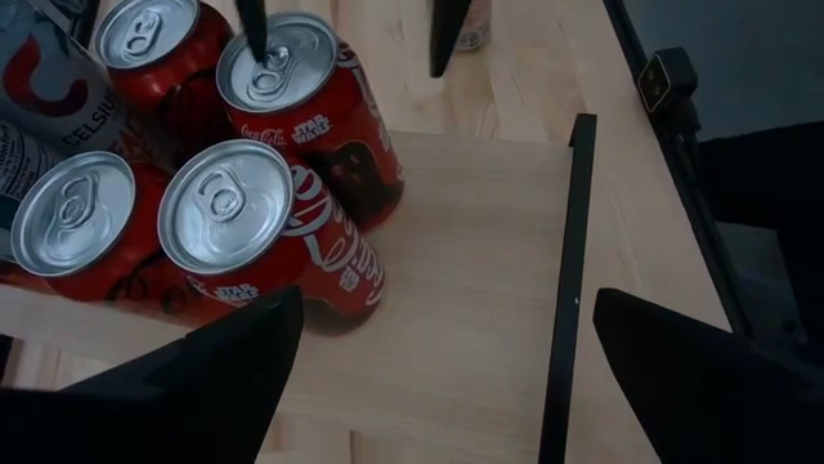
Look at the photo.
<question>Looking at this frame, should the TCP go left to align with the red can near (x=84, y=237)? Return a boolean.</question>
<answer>true</answer>
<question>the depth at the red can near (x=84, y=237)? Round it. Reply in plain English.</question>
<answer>The red can near (x=84, y=237) sits about 16 centimetres away.</answer>
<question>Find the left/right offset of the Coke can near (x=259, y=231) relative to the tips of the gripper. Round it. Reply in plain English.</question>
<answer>Looks like 6 centimetres left.</answer>
